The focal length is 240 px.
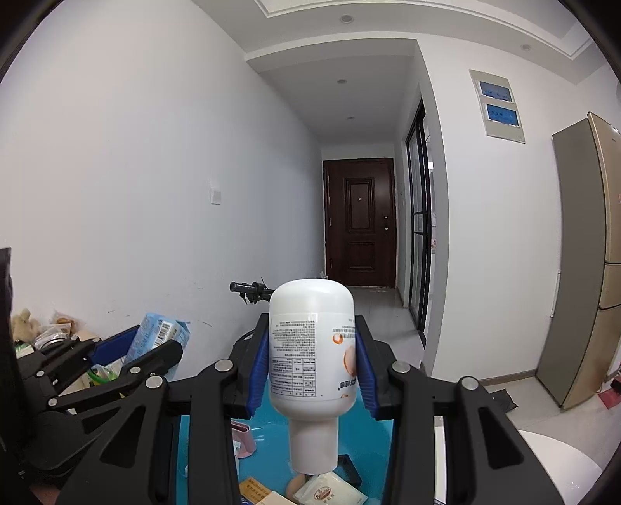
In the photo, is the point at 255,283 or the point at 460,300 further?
the point at 460,300

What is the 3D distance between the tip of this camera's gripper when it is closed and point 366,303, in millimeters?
3267

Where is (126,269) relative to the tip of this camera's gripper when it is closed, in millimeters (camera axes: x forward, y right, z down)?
(546, -656, -2)

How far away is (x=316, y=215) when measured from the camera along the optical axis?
11.332 feet

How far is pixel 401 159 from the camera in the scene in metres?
2.860

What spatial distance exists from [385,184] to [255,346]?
3.957 m

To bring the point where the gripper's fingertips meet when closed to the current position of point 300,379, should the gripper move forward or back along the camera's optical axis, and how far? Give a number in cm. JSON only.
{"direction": "back", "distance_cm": 4.2}

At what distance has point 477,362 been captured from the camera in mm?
1189

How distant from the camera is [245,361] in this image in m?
0.081

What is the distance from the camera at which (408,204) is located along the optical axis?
2.826m

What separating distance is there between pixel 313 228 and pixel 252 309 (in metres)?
1.886

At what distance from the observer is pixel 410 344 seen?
1.991m

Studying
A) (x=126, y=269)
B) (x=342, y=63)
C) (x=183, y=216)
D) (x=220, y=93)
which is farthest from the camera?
(x=342, y=63)

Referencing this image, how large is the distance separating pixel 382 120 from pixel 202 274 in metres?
2.828

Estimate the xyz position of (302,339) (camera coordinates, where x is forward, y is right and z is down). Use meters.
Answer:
(0.092, -0.002, 0.032)

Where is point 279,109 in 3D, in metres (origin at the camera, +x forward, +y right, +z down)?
(1.985, -0.286, -1.457)

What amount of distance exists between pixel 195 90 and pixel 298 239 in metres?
1.918

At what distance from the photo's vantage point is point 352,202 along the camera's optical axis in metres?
3.816

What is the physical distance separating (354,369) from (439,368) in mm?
1586

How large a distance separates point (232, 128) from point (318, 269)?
257.4 centimetres

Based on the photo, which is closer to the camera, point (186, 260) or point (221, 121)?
point (186, 260)

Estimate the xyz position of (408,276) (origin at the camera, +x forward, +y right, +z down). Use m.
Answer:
(2.944, 1.311, 0.224)

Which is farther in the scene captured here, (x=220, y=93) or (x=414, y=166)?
(x=414, y=166)

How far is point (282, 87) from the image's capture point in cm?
184.1

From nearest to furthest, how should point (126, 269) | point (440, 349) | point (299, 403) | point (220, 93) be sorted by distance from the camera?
1. point (299, 403)
2. point (126, 269)
3. point (220, 93)
4. point (440, 349)

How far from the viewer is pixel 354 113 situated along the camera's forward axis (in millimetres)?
2485

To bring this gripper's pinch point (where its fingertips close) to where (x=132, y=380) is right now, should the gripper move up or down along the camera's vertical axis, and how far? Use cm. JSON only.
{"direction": "down", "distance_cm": 2.5}
